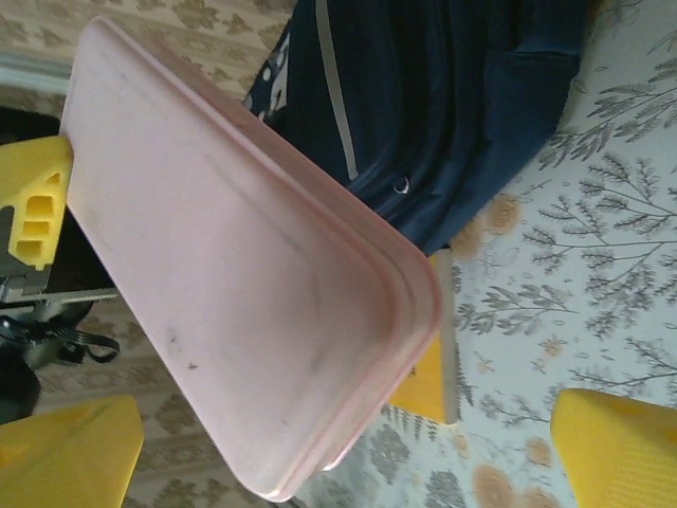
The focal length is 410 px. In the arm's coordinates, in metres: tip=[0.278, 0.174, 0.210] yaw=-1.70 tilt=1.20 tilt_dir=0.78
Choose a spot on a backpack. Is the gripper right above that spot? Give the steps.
Backpack: pixel (444, 106)
Going straight down, the gripper lands: right of the picture
Offset right in the picture ≈ -0.093 m
Offset up in the picture ≈ 0.150 m
Picture right, in the arm's axes = (cos(yaw), sin(yaw)) = (cos(-1.70), sin(-1.70)) = (-0.129, -0.992)
Picture up, in the arm's axes = (-sin(yaw), cos(yaw)) = (0.992, -0.129)
Move = offset right × picture right + offset up × picture up = -0.093 × (-0.129, -0.992) + 0.150 × (0.992, -0.129) = (0.161, 0.073) m
Goal = tip + move = (0.278, 0.174) + (0.161, 0.073) = (0.439, 0.247) m
Distance to move = √(0.161² + 0.073²) = 0.177 m
Lined up (within 0.02 m)? 0.177 ≥ 0.02, so no
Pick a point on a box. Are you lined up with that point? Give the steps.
Box: pixel (243, 275)
Going straight down, the gripper lands: right of the picture
Offset right in the picture ≈ -0.030 m
Offset up in the picture ≈ 0.033 m
Picture right, in the arm's axes = (cos(yaw), sin(yaw)) = (cos(-1.70), sin(-1.70)) = (-0.129, -0.992)
Picture up, in the arm's axes = (-sin(yaw), cos(yaw)) = (0.992, -0.129)
Move = offset right × picture right + offset up × picture up = -0.030 × (-0.129, -0.992) + 0.033 × (0.992, -0.129) = (0.037, 0.026) m
Goal = tip + move = (0.278, 0.174) + (0.037, 0.026) = (0.315, 0.200) m
Distance to move = √(0.037² + 0.026²) = 0.045 m
Lined up (within 0.02 m)? 0.045 ≥ 0.02, so no
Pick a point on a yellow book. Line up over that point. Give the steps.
Yellow book: pixel (428, 373)
Going straight down, the gripper lands: right of the picture
Offset right in the picture ≈ -0.200 m
Offset up in the picture ≈ -0.022 m
Picture right, in the arm's axes = (cos(yaw), sin(yaw)) = (cos(-1.70), sin(-1.70)) = (-0.129, -0.992)
Picture up, in the arm's axes = (-sin(yaw), cos(yaw)) = (0.992, -0.129)
Move = offset right × picture right + offset up × picture up = -0.200 × (-0.129, -0.992) + (-0.022) × (0.992, -0.129) = (0.004, 0.201) m
Goal = tip + move = (0.278, 0.174) + (0.004, 0.201) = (0.282, 0.375) m
Distance to move = √(0.004² + 0.201²) = 0.201 m
Lined up to begin with (within 0.02 m)? 0.201 ≥ 0.02, so no
